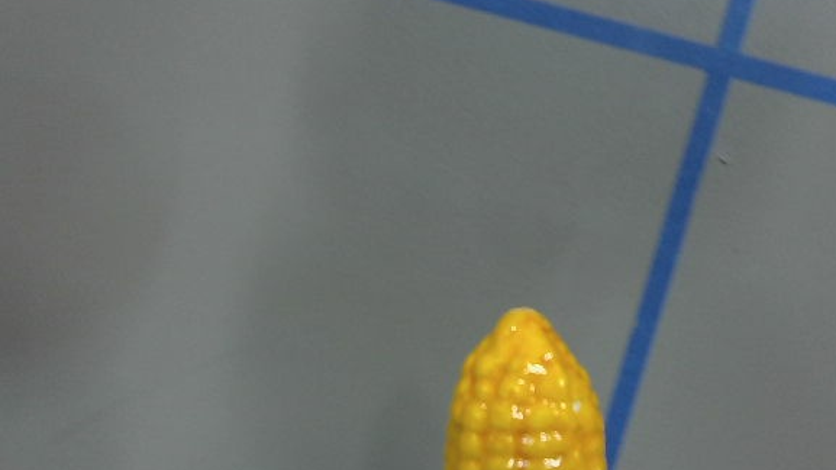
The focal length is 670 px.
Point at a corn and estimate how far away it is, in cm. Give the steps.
Pixel: (526, 435)
Opposite edges: (446, 445), (603, 445)
Span in pixels = 603 − 446 = 157 px
Physical span ≈ 3.6 cm
Distance = focal length × physical span ÷ span in pixels = 670 × 3.6 ÷ 157 = 15.4 cm
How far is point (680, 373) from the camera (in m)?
0.289
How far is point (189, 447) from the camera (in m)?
0.310
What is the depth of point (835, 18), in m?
0.270
